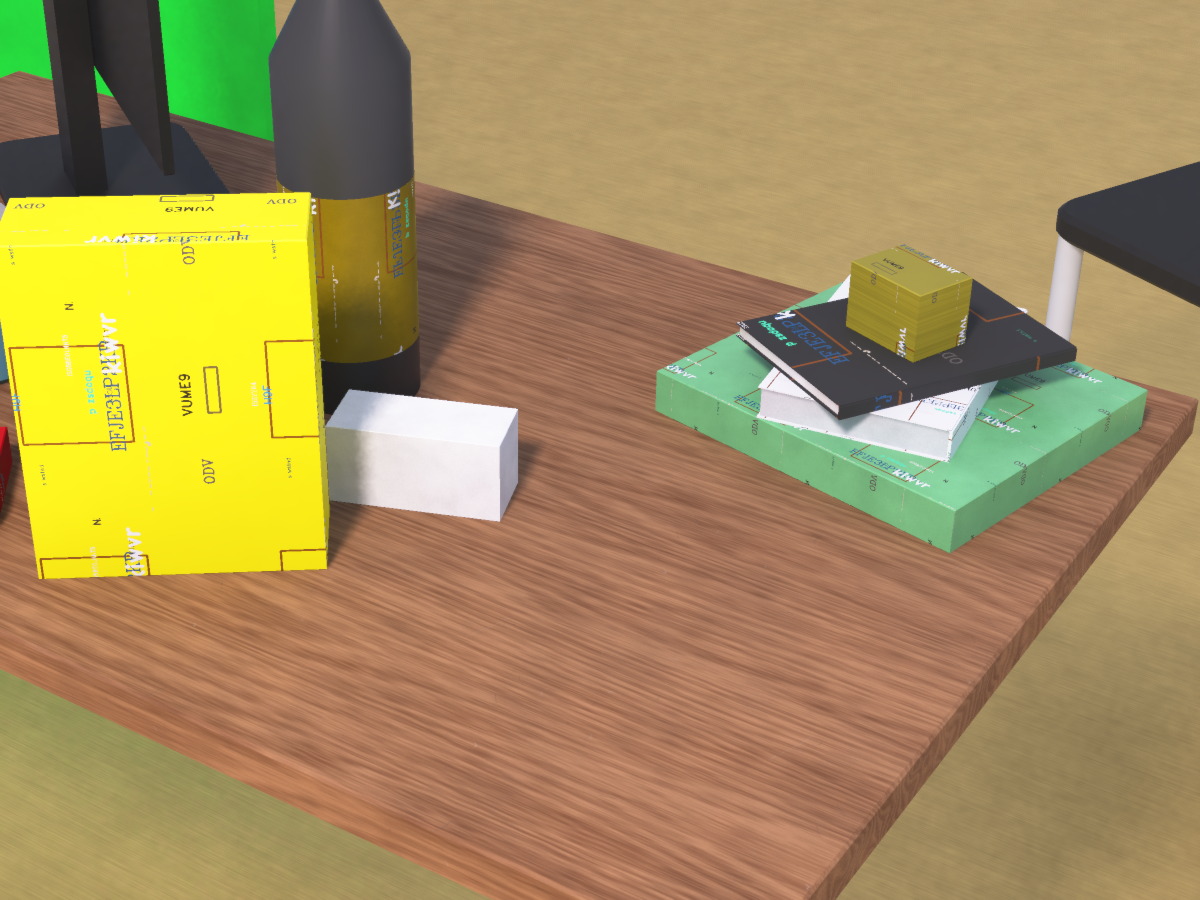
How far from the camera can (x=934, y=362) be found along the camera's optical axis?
1.277 m

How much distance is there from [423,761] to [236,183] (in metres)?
0.769

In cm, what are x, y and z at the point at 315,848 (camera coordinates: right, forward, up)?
(-26.9, 190.2, -37.6)

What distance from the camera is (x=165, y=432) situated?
3.674 ft

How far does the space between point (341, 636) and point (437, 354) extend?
0.338 metres

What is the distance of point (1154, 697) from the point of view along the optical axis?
6.980 feet

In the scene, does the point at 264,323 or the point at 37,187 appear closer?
the point at 264,323

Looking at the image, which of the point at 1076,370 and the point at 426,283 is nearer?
the point at 1076,370

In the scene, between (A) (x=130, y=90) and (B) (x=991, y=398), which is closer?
(B) (x=991, y=398)

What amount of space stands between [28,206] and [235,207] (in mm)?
112

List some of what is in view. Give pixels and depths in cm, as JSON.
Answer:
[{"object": "block", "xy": [422, 455], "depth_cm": 121.1}, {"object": "box", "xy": [908, 302], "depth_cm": 126.2}]

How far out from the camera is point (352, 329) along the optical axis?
130.0 cm

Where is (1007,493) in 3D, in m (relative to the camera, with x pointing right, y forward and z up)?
(0.249, 1.228, -0.027)

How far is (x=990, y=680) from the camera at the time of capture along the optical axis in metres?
1.118

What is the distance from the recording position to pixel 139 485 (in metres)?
1.136

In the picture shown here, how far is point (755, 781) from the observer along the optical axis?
101.9cm

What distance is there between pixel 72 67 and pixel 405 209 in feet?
1.389

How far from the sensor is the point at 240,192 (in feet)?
5.405
